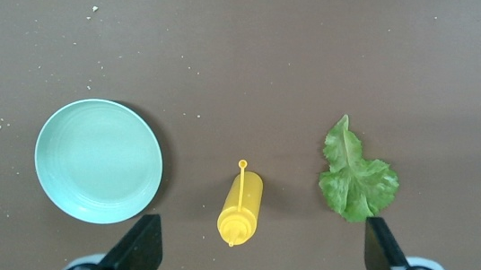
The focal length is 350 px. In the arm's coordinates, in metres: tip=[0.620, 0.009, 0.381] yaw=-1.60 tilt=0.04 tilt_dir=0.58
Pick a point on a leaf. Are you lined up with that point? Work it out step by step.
Leaf: pixel (357, 187)
Going straight down, the gripper lands at: (286, 116)
Gap right in the image ~ 0.111 m
Gap up in the image ~ -0.113 m
Image right, in the arm's axes = (cos(yaw), sin(yaw)) = (cos(-1.60), sin(-1.60)) = (-0.029, -1.000)
Image up, in the arm's axes = (-sin(yaw), cos(yaw)) = (1.000, -0.029)
Move = gap right * image right + gap up * image up = 0.111 * (-0.029, -1.000) + (-0.113) * (1.000, -0.029) = (-0.116, -0.108) m
Goal = tip + move = (0.620, 0.009) + (-0.116, -0.108) = (0.504, -0.099) m
Length of the move = sqrt((-0.116)**2 + (-0.108)**2) = 0.158 m
Lined up (within 0.02 m)? 0.158 >= 0.02, so no
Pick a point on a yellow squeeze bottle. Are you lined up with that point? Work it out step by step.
Yellow squeeze bottle: pixel (240, 213)
Going straight down, the gripper lands at: (286, 116)
Gap right in the image ~ -0.052 m
Gap up in the image ~ -0.096 m
Image right, in the arm's axes = (cos(yaw), sin(yaw)) = (cos(-1.60), sin(-1.60)) = (-0.029, -1.000)
Image up, in the arm's axes = (-sin(yaw), cos(yaw)) = (1.000, -0.029)
Move = gap right * image right + gap up * image up = -0.052 * (-0.029, -1.000) + (-0.096) * (1.000, -0.029) = (-0.094, 0.055) m
Goal = tip + move = (0.620, 0.009) + (-0.094, 0.055) = (0.526, 0.064) m
Length of the move = sqrt((-0.094)**2 + 0.055**2) = 0.109 m
Lined up (within 0.02 m)? 0.109 >= 0.02, so no
